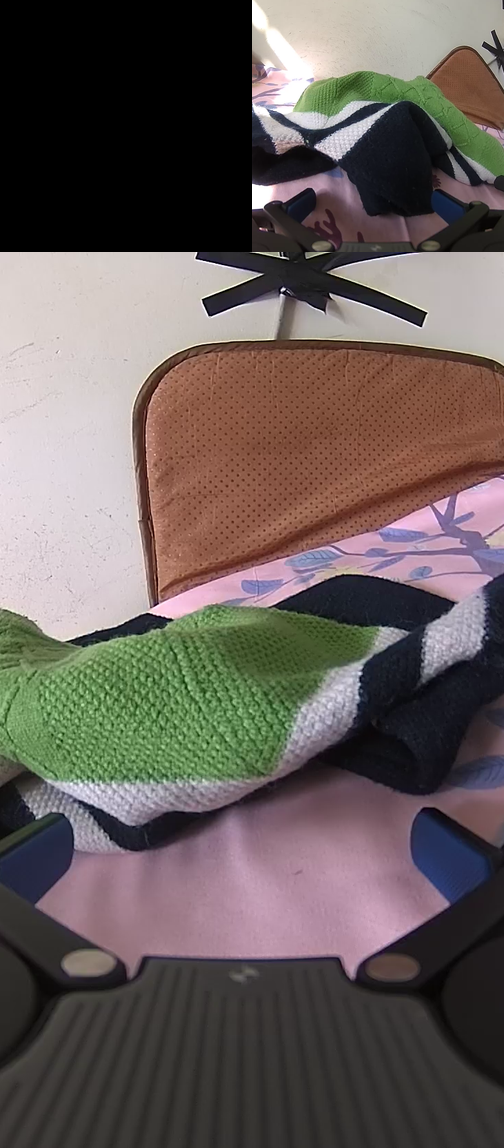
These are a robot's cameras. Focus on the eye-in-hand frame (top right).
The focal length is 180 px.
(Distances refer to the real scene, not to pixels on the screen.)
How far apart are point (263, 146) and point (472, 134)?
23.1 cm

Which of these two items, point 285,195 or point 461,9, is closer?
point 285,195

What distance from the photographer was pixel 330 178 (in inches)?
6.68

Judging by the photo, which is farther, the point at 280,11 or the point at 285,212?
the point at 280,11

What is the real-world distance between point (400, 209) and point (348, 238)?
1.96 inches

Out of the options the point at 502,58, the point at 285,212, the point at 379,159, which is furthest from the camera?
the point at 502,58

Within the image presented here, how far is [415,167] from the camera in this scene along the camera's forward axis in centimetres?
13.8

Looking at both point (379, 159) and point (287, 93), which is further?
point (287, 93)

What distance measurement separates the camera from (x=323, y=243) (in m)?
0.058

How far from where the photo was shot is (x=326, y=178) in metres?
0.168

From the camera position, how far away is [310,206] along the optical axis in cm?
12.1

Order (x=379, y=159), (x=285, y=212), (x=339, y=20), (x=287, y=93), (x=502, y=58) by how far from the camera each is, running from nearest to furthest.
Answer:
(x=285, y=212) → (x=379, y=159) → (x=287, y=93) → (x=339, y=20) → (x=502, y=58)

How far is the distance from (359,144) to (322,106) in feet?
0.240

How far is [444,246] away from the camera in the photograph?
5.6cm

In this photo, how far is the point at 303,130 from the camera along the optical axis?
0.462 ft

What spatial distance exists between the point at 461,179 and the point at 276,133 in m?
0.233

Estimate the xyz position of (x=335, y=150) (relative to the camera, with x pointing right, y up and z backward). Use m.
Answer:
(-0.030, -0.017, -0.129)

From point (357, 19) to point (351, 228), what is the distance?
0.392 meters

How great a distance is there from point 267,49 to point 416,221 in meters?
0.444

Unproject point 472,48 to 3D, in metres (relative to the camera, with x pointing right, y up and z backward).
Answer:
(0.254, 0.218, -0.421)

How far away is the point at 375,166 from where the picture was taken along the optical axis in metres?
0.128

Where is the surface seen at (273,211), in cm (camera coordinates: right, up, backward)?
(-5.5, -4.3, -7.7)

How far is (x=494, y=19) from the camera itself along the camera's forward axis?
0.382 metres
